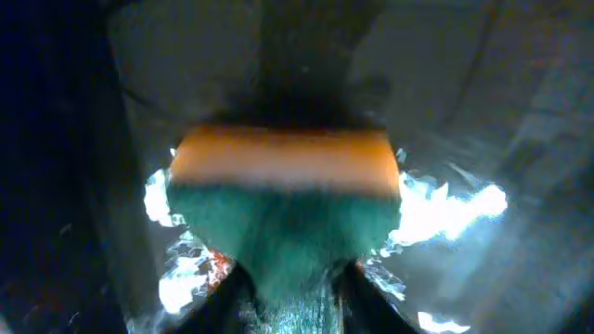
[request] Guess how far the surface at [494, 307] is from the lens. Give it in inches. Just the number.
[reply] 5.1
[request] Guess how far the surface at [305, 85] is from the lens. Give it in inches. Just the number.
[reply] 3.4
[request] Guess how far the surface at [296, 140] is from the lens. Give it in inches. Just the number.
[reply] 3.2
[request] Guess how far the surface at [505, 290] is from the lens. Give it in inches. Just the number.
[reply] 4.9
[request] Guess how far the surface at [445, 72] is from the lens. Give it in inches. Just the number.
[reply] 3.3
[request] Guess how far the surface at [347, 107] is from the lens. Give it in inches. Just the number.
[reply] 3.4
